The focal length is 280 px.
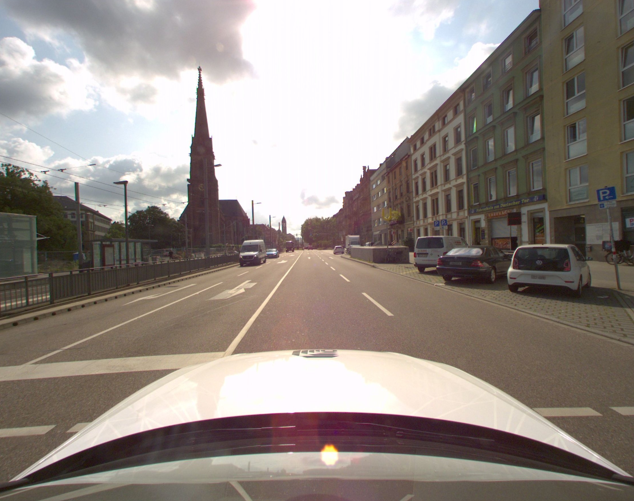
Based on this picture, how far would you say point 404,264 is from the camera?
70.9ft

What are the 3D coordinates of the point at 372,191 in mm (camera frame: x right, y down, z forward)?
(13478, -14270, 67586)

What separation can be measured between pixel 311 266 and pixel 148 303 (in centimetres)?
1387

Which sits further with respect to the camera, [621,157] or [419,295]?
[621,157]

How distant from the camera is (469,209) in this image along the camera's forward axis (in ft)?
93.2

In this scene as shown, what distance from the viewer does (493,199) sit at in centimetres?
2470

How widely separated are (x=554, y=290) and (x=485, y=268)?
3236 mm

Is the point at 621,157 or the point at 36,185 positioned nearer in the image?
the point at 621,157

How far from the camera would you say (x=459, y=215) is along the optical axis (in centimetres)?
3035

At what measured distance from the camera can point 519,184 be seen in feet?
71.0

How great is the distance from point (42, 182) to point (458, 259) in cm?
8420

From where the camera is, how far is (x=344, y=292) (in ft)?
30.2

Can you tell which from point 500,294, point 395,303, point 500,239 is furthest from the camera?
point 500,239

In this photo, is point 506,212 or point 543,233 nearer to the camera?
point 543,233

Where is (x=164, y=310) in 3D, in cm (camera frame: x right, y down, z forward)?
(-420, 163, 756)

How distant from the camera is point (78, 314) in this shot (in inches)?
304

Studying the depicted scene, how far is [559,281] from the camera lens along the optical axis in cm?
844

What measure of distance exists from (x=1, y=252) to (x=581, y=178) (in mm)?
35537

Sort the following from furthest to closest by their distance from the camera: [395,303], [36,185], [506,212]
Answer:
[36,185] > [506,212] > [395,303]

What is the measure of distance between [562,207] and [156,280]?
25.0 metres

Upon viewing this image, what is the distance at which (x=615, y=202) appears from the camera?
49.6ft

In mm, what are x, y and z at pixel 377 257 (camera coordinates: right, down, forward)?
(5162, 615, 23694)

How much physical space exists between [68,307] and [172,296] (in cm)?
290
